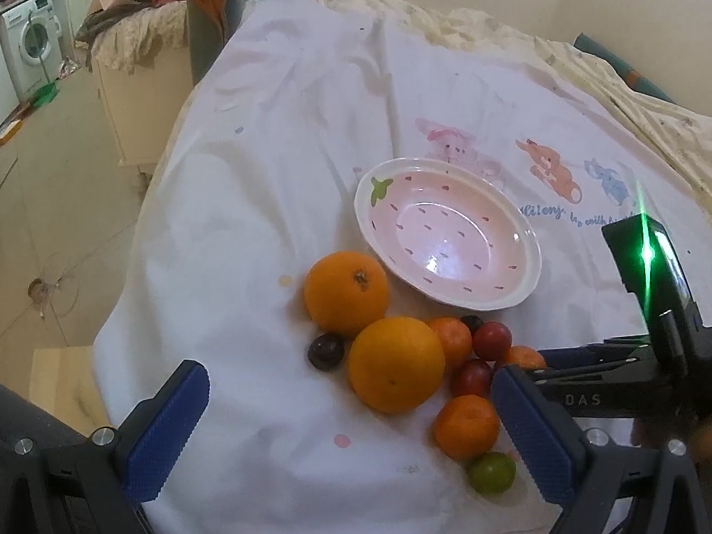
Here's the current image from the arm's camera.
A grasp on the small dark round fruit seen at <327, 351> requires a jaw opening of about 2.7 centimetres.
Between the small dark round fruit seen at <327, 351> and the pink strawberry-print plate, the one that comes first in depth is the small dark round fruit.
